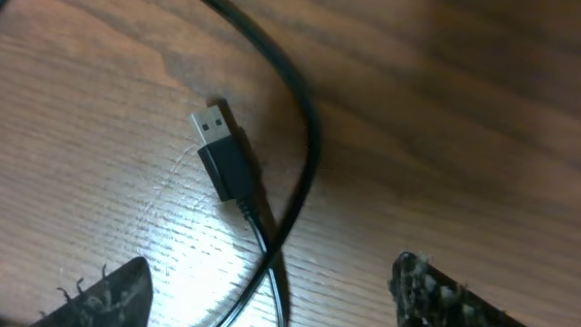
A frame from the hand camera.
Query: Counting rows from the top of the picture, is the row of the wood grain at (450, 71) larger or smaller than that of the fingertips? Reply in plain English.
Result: The row number is smaller for the wood grain at (450, 71).
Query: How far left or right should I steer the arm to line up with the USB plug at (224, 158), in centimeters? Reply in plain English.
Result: Measured left/right from the fingertips, the USB plug at (224, 158) sits 1.5 centimeters to the left.
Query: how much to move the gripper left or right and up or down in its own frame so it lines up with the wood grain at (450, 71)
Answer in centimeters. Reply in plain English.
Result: To center the wood grain at (450, 71) on the tool axis, the gripper moves 6.4 centimeters to the right and 5.5 centimeters up.
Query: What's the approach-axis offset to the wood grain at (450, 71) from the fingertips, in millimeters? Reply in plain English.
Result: To be level with the wood grain at (450, 71), the gripper must still advance 48 millimeters.
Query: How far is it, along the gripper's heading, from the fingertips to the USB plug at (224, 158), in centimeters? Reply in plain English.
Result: The gripper's remaining advance to be level with the USB plug at (224, 158) is 3.7 centimeters.
